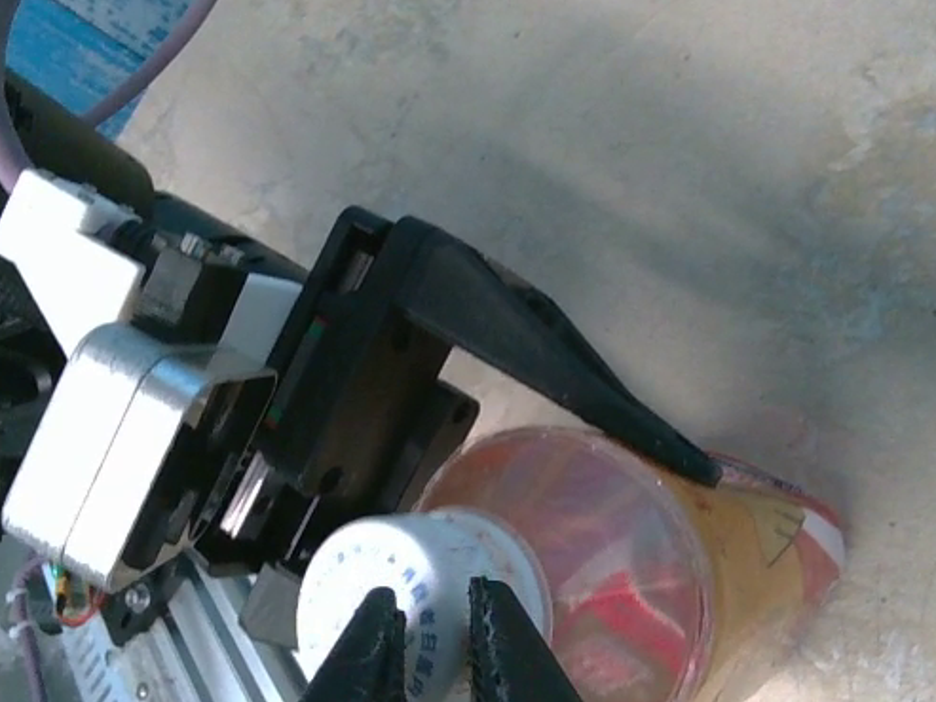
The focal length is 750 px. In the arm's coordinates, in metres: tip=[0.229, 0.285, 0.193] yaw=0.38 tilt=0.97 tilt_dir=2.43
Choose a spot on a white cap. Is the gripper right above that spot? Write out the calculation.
White cap: pixel (424, 556)
Spot straight below the gripper: (439, 624)
Offset right in the picture ~ -0.001 m
Offset up in the picture ~ 0.009 m
Picture right, in the arm's axes = (cos(yaw), sin(yaw)) = (cos(0.38), sin(0.38)) = (0.929, 0.371)
Picture up, in the arm's axes = (-sin(yaw), cos(yaw)) = (-0.371, 0.929)
Move = offset right * picture right + offset up * picture up = -0.001 * (0.929, 0.371) + 0.009 * (-0.371, 0.929) = (-0.004, 0.008) m
Goal = tip + move = (0.229, 0.285) + (-0.004, 0.008) = (0.225, 0.293) m
Distance to move = sqrt((-0.004)**2 + 0.008**2) = 0.009 m
Lined up (within 0.02 m)? 0.009 < 0.02, so yes
